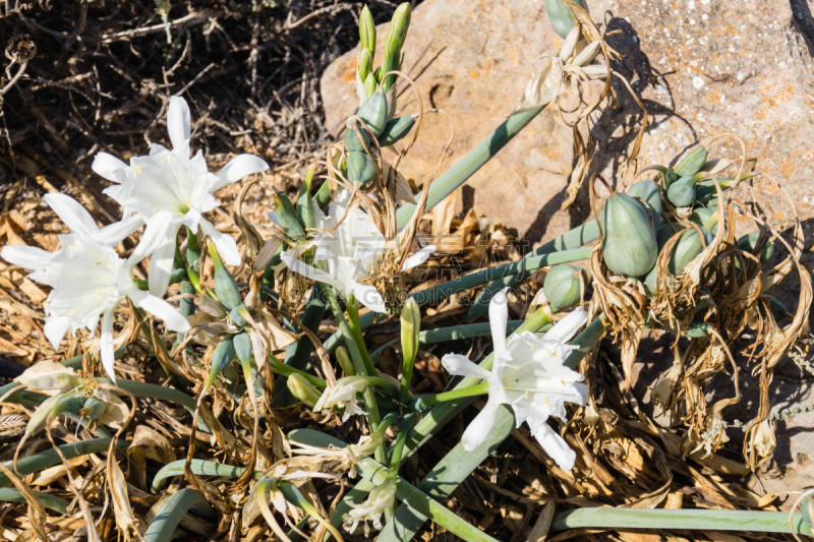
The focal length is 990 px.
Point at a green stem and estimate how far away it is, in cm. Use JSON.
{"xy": [359, 368], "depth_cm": 49.5}
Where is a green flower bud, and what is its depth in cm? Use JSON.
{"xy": [409, 344], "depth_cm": 47.5}
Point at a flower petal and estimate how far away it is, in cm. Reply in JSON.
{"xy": [499, 320], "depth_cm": 46.2}
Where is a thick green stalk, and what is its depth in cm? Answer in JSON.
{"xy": [469, 164], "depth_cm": 56.0}
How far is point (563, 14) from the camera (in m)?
0.544
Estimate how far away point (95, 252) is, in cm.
44.6
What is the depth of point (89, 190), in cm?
74.4
